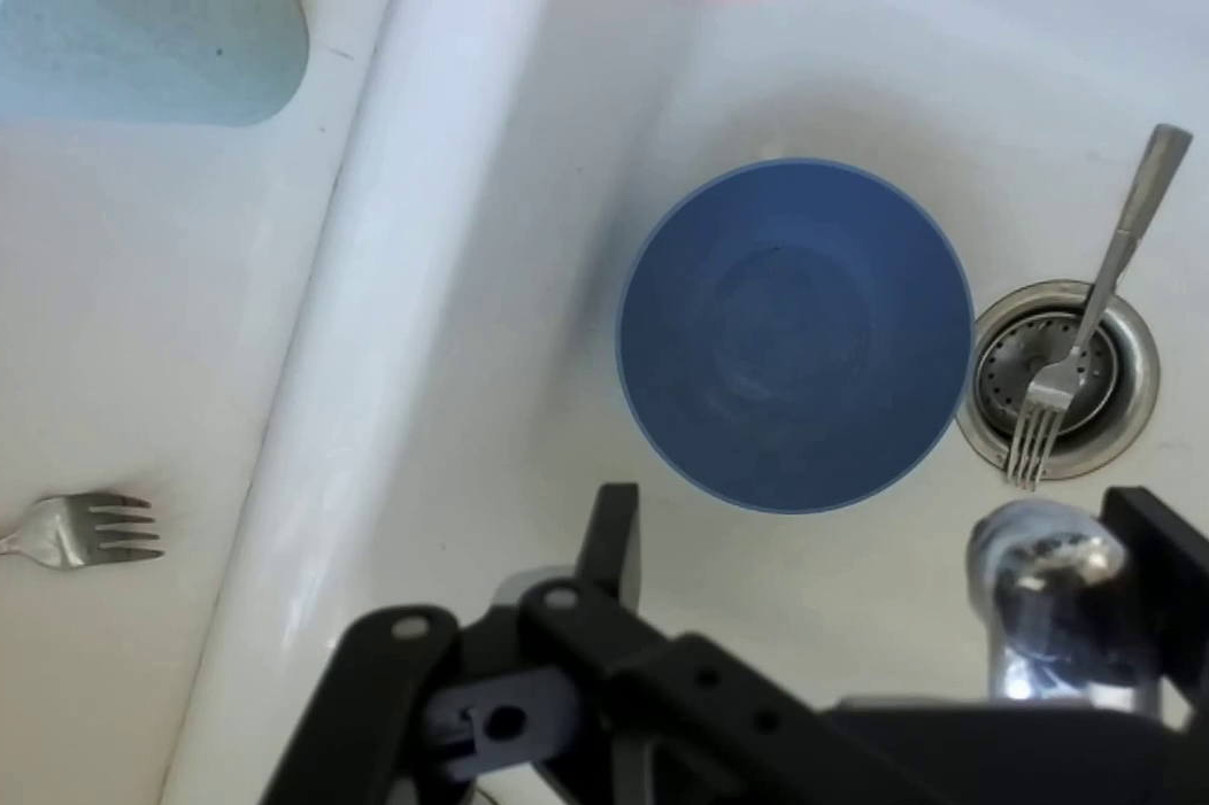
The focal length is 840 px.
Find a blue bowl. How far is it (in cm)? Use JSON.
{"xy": [795, 333], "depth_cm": 46.5}
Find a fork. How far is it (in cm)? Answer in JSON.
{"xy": [1117, 246], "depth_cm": 45.3}
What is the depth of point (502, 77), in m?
0.27
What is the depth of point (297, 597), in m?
0.30
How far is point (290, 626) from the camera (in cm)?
30.6
